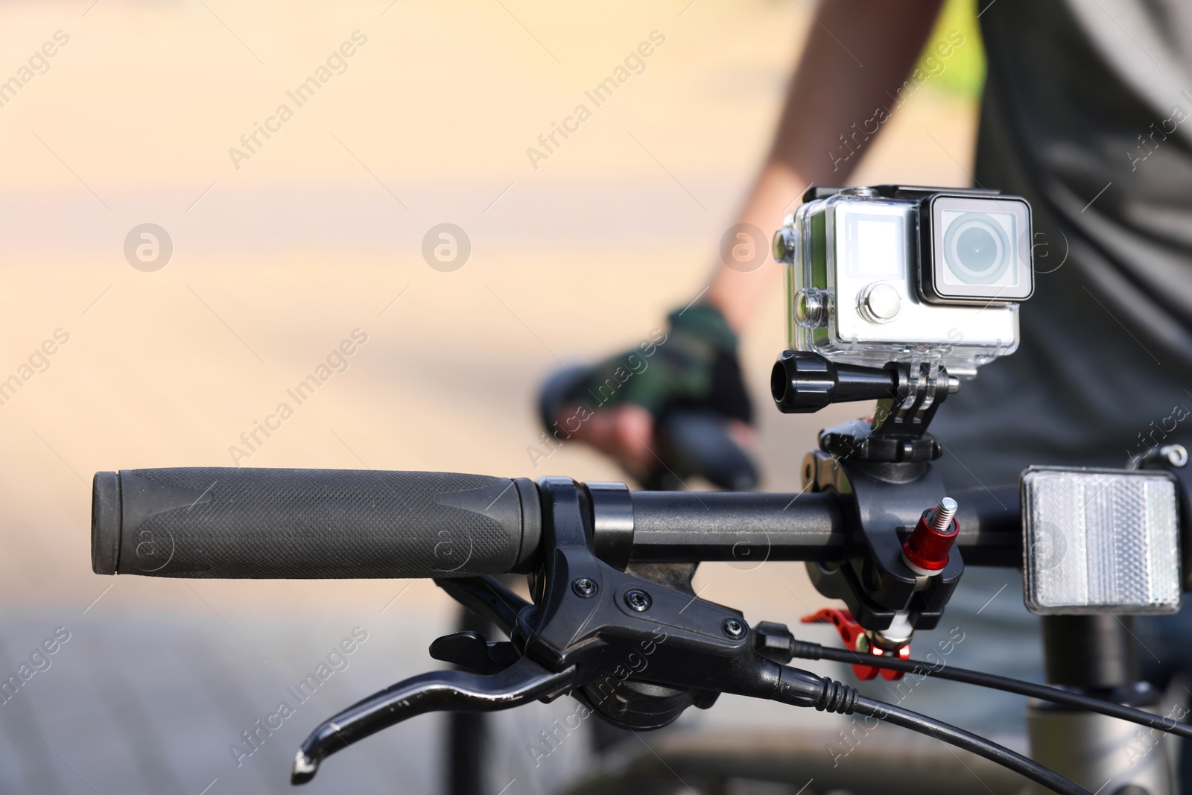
**I'm wondering whether the waterproof camera housing @ (907, 276) is less wide than 1.9 inches. Write 1 for yes and 0 for no.**
0

**I'm wondering whether the red anodized bolt @ (933, 539) is less wide than 1.1 inches. Write 1 for yes and 0 for no.**
1

**I'm wondering whether the black handlebar grip is less wide than 0.8 inches. Write 1 for yes and 0 for no.**
0

